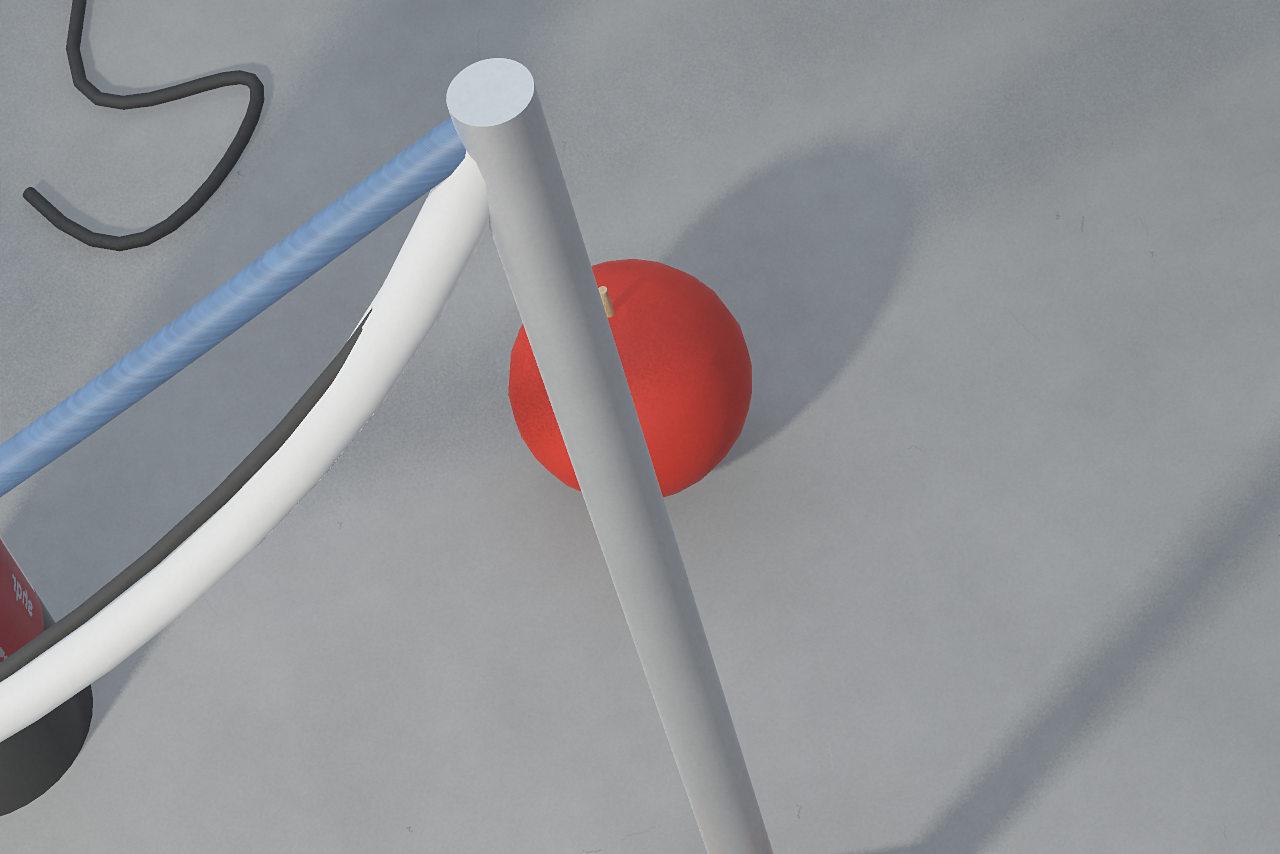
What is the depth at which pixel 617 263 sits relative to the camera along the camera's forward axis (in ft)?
2.63

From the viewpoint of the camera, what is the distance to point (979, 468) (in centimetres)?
81.1

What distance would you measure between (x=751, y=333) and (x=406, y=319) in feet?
1.20

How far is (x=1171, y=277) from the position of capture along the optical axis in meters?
0.84

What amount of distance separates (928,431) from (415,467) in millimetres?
143

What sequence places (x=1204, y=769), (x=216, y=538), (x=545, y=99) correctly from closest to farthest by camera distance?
(x=216, y=538) → (x=1204, y=769) → (x=545, y=99)

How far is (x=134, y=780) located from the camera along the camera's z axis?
80.2cm

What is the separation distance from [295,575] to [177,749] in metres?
0.06

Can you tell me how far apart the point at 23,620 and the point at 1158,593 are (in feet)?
0.95

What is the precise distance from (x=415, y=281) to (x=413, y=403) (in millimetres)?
373

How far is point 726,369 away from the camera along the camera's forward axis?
0.79 meters

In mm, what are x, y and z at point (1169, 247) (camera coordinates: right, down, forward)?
(147, -50, 842)

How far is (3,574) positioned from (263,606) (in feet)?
0.29

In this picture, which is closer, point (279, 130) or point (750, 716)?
point (750, 716)

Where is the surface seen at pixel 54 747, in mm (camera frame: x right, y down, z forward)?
(-154, 84, 799)

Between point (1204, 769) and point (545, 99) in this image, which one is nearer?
point (1204, 769)

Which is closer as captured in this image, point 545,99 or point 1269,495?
point 1269,495

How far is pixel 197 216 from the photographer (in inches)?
35.93

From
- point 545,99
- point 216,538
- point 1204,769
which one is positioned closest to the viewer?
point 216,538

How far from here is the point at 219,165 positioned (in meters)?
0.92

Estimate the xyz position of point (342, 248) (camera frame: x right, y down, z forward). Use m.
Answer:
(-0.047, -0.028, 0.479)

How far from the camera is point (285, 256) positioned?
0.48m

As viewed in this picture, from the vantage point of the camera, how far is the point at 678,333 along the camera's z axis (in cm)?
78.4
